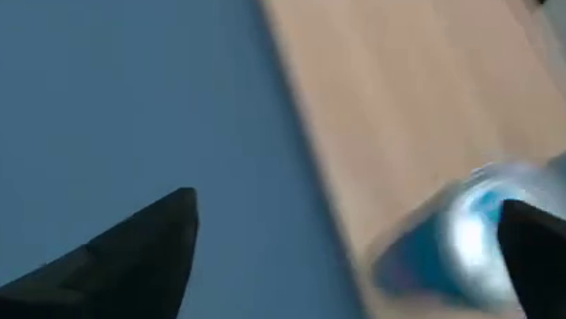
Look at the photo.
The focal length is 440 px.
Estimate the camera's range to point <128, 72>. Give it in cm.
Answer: 36.5 centimetres.
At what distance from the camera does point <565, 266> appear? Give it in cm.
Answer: 7.8 centimetres.
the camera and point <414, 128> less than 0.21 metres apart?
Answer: No.
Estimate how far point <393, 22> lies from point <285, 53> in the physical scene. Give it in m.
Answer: 0.091 metres.
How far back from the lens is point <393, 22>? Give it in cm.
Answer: 33.6 centimetres.
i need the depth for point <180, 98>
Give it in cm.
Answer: 35.9 centimetres.
